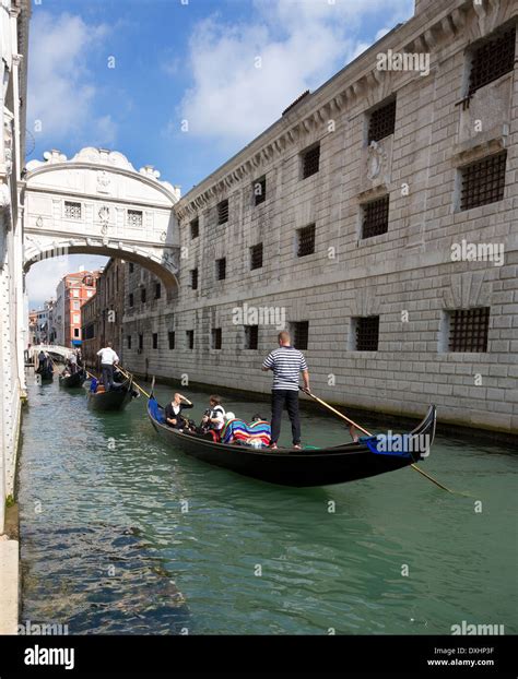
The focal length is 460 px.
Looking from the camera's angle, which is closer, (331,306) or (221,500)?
(221,500)

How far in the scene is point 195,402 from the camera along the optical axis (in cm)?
1391

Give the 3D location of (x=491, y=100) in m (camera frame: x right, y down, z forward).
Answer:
(3.77, -3.87, 7.52)

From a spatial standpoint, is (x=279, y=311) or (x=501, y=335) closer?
(x=501, y=335)

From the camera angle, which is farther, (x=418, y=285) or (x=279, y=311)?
(x=279, y=311)

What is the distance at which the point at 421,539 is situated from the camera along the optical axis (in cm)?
370

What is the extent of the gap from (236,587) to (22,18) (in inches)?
339

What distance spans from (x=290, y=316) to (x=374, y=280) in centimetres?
330

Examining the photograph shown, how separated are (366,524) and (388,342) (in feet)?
19.0

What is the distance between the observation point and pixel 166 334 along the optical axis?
837 inches

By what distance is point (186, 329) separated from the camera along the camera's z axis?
19.3 metres

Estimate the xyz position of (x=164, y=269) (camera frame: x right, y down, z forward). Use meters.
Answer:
(-4.05, -3.02, 19.84)

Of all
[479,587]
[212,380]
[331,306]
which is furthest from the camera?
[212,380]

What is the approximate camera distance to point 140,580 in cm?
299

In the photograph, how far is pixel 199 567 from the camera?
3244 millimetres

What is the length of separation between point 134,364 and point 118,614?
23775 millimetres

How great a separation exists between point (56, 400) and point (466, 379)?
36.9 ft

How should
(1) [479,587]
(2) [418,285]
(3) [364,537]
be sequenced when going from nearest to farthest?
(1) [479,587]
(3) [364,537]
(2) [418,285]

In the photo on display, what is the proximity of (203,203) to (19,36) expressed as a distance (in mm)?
10677

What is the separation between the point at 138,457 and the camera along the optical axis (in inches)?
257

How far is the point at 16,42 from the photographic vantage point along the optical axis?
6.80 meters

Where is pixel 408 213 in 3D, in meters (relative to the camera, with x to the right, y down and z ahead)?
(2.90, -2.45, 8.99)

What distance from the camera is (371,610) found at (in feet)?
8.80
